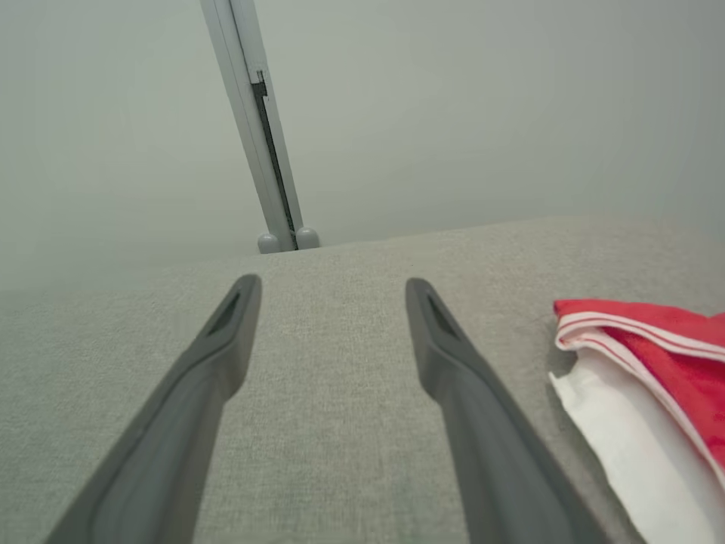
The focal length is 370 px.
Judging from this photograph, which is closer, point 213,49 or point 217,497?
point 217,497

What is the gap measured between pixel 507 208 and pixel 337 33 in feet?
1.264

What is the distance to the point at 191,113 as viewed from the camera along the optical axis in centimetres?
54.0

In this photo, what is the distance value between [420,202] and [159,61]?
0.447 meters

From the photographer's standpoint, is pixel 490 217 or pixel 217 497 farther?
pixel 490 217

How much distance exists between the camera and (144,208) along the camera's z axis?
0.618 metres

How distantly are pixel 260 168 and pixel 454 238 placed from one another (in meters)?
0.375

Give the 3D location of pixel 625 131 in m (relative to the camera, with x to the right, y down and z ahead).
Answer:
(0.396, -0.213, 0.570)

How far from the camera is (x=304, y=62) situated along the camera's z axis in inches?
20.14

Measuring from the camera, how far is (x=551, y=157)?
59.5cm

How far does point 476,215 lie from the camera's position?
25.78 inches

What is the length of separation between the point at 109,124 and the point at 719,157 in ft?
3.131

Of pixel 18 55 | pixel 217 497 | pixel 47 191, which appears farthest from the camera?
pixel 47 191

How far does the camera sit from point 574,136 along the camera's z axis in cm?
57.6

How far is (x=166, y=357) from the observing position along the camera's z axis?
0.246 meters

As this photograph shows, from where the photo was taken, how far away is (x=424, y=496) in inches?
6.36

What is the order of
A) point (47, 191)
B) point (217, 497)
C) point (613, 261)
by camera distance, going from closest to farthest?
point (217, 497) → point (613, 261) → point (47, 191)

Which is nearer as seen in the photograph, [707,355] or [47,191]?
[707,355]

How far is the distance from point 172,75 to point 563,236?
545 millimetres

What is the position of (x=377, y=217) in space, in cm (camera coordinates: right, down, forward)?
(2.4, -9.7, 65.5)

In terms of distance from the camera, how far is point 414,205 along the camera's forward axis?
0.642 m

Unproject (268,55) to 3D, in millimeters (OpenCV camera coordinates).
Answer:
(-132, -303, 504)

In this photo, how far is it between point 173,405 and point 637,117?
0.707 meters
